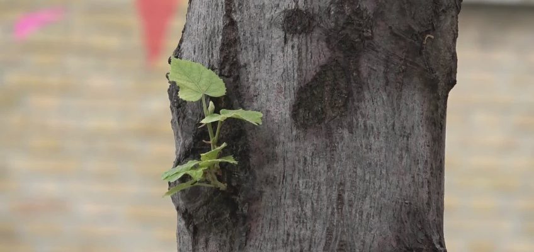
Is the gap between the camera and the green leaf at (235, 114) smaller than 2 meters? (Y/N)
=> Y.
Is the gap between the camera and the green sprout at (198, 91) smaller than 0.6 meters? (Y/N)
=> N.
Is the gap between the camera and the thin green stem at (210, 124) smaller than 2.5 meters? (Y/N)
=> Y.
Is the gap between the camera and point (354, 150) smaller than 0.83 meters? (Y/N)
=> N.
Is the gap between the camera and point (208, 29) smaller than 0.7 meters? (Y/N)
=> N.
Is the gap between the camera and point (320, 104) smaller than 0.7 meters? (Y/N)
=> N.
